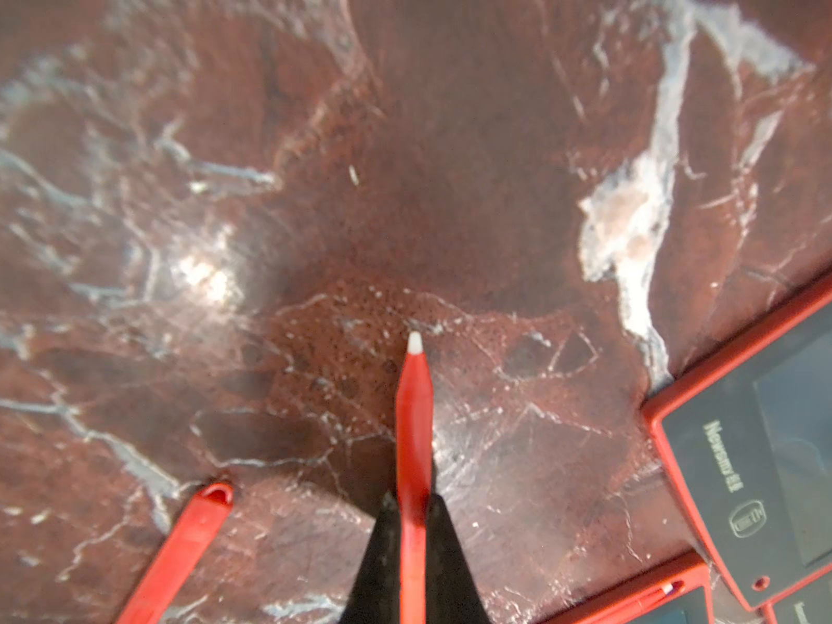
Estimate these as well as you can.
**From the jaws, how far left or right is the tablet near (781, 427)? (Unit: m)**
right by 0.110 meters

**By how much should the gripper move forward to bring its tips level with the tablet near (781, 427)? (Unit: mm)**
16 millimeters

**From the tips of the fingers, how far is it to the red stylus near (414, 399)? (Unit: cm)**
3.5 centimeters

